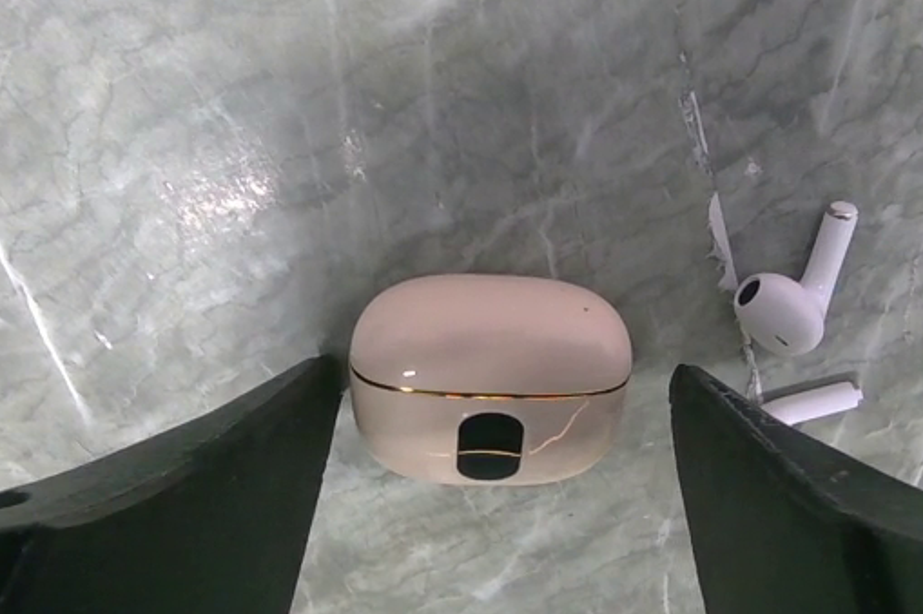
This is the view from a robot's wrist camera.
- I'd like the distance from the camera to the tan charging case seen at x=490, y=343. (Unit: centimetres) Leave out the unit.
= 12.6
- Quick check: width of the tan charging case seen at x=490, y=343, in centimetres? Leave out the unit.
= 5.2
